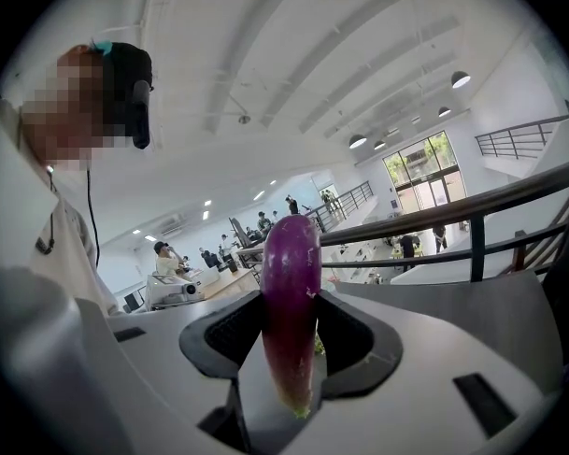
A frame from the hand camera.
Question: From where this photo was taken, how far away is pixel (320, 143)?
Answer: Approximately 4.68 m.

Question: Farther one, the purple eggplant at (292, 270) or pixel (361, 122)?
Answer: Pixel (361, 122).

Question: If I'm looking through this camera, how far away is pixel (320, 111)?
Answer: Approximately 3.36 m.

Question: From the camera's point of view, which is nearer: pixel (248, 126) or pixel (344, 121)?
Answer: Pixel (248, 126).

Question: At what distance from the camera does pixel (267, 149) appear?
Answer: Approximately 3.43 m.

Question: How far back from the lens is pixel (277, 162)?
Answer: Approximately 3.56 m.

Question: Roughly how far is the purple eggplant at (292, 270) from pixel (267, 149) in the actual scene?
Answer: Approximately 3.97 m.

